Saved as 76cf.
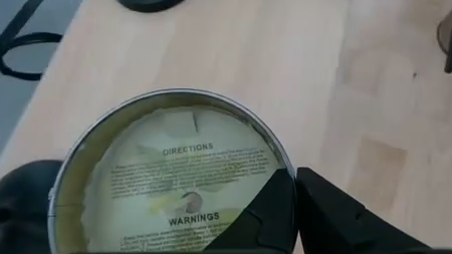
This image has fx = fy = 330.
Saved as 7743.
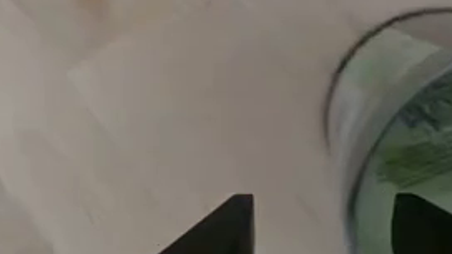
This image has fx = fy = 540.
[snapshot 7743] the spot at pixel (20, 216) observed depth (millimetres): 224
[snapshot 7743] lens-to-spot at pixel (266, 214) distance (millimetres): 209
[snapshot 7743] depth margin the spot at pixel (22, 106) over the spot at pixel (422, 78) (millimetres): 106
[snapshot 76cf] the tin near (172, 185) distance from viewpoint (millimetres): 126
